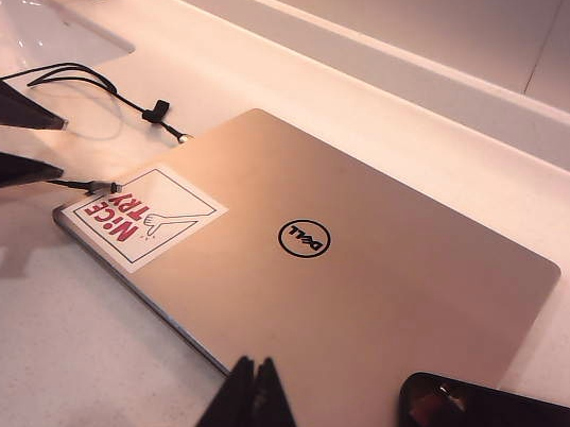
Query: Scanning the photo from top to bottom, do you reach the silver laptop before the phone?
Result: yes
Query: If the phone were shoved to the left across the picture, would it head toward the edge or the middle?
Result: the middle
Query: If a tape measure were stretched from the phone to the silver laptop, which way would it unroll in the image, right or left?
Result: left
